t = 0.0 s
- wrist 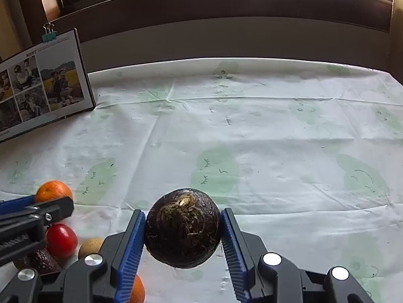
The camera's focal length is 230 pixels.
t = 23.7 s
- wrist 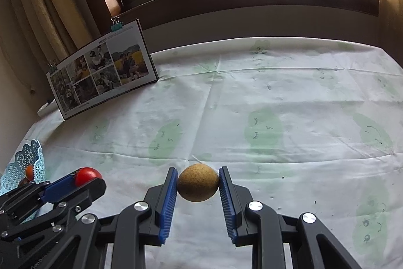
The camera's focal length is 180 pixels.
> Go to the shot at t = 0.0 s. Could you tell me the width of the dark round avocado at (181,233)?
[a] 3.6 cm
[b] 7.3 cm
a
